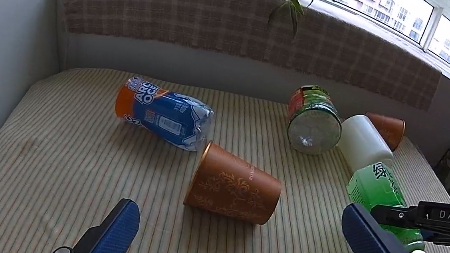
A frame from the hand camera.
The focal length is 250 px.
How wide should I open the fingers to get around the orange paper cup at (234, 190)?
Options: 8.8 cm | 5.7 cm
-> 5.7 cm
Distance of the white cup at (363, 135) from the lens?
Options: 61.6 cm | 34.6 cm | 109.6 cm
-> 34.6 cm
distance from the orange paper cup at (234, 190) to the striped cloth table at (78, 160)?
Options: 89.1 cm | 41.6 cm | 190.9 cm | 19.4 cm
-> 19.4 cm
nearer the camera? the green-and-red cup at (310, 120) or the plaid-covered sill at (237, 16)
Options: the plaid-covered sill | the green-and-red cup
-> the green-and-red cup
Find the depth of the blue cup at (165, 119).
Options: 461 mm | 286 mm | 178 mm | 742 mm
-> 286 mm
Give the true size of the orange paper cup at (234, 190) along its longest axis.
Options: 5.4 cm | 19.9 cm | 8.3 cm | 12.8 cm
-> 8.3 cm
